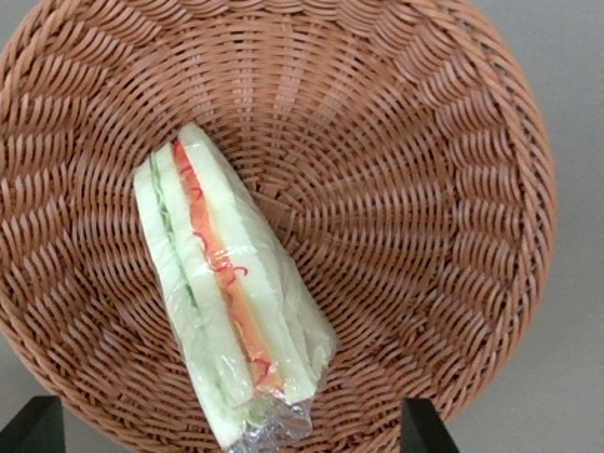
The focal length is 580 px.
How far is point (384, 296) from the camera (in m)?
0.34
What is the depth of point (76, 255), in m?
0.34
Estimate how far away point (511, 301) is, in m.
0.29
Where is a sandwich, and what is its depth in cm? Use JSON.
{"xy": [230, 293], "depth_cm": 25.0}
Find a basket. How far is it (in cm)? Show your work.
Position in the image: (425, 54)
Edge pixels: (9, 342), (507, 50)
Span in pixels = sqrt((507 - 9)**2 + (342 - 50)**2) = 577 px
Actual span ~ 29.0 cm
Depth = focal length * actual span / span in pixels = 580 * 29.0 / 577 = 29.2 cm
